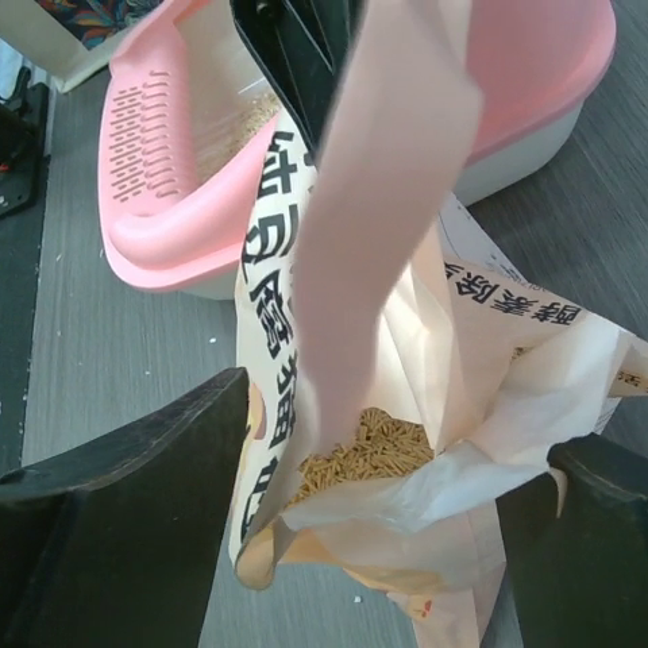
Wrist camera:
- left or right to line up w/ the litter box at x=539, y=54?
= right
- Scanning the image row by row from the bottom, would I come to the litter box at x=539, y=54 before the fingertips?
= no
